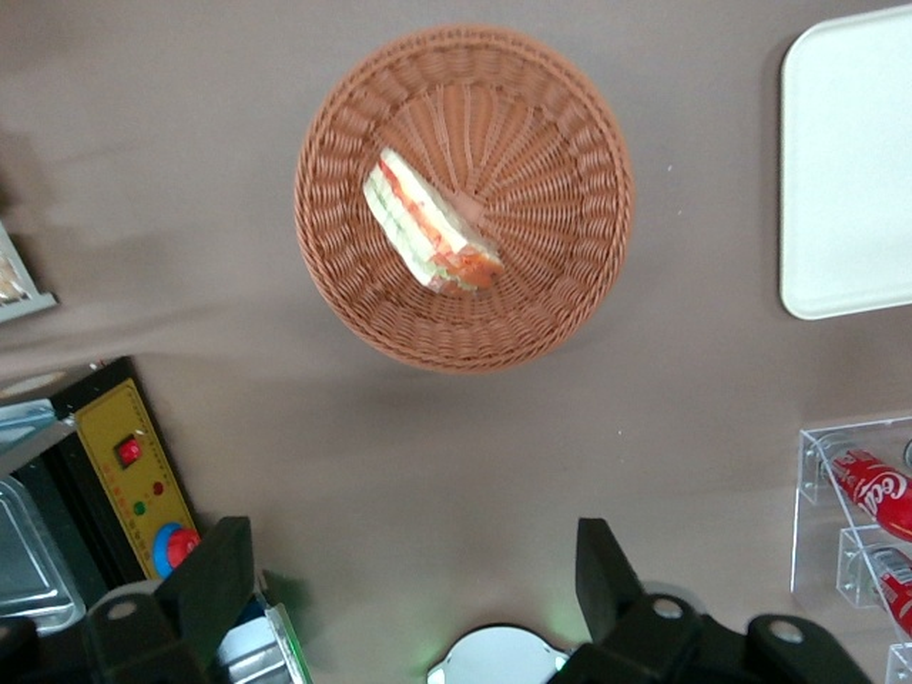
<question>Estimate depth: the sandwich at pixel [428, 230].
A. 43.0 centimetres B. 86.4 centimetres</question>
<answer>A. 43.0 centimetres</answer>
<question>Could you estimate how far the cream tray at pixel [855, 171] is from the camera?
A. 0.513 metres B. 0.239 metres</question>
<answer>A. 0.513 metres</answer>
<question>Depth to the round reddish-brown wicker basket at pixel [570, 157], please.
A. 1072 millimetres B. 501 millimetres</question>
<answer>B. 501 millimetres</answer>
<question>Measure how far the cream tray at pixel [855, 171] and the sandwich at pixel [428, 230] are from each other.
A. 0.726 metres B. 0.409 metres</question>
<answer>B. 0.409 metres</answer>
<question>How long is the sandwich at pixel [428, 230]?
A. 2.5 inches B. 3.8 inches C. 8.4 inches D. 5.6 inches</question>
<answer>D. 5.6 inches</answer>
